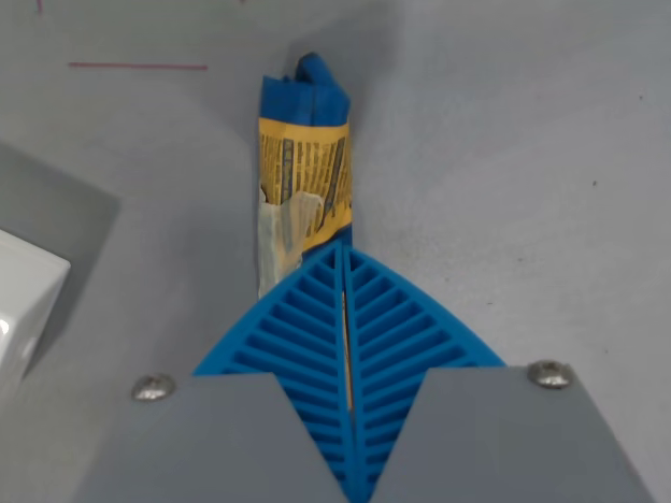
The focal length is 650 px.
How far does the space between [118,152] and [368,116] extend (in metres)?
0.09

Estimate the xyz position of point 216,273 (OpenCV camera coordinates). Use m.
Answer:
(-0.046, 0.009, 0.251)

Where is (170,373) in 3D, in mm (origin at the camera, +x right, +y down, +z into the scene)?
(-68, 51, 271)

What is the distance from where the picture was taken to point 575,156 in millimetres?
232

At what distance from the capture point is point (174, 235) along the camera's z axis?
0.802 ft

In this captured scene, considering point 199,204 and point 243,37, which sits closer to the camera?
point 243,37

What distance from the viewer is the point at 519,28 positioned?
0.702ft

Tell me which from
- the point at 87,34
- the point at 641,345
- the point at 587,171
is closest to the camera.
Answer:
the point at 87,34

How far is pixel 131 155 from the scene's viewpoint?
23.1 centimetres

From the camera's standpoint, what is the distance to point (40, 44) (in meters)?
0.22

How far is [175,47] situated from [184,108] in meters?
0.02

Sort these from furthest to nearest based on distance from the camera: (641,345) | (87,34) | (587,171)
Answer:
(641,345) → (587,171) → (87,34)

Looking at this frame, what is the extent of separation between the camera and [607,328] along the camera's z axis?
0.26 metres

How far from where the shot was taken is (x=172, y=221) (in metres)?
0.24

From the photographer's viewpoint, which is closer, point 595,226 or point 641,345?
point 595,226

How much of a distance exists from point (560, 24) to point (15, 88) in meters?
0.18

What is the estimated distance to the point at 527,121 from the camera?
0.745ft

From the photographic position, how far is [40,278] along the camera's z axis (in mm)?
231

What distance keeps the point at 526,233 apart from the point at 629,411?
10.0 centimetres

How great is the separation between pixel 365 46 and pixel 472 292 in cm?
10.3

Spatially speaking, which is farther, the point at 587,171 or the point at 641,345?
the point at 641,345

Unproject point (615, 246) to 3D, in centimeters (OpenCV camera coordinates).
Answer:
(10.6, -0.2, 24.8)
